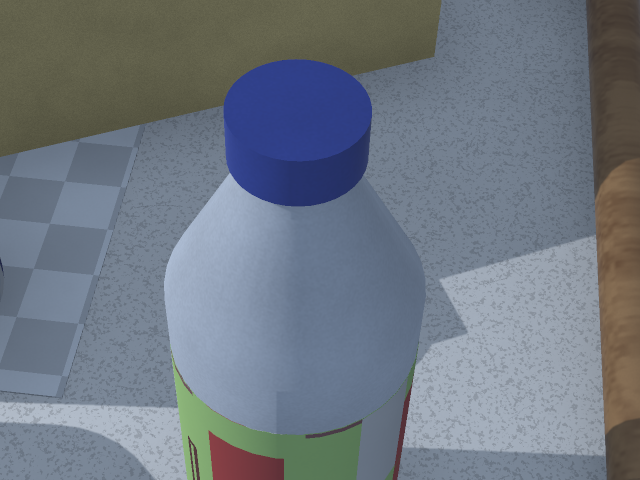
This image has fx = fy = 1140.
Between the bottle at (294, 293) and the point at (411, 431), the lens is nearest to the bottle at (294, 293).
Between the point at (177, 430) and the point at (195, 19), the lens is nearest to the point at (177, 430).
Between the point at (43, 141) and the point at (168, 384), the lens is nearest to the point at (168, 384).
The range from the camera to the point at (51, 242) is 443 millimetres.
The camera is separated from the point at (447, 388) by 405 millimetres.
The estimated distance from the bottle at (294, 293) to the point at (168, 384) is 173 millimetres.
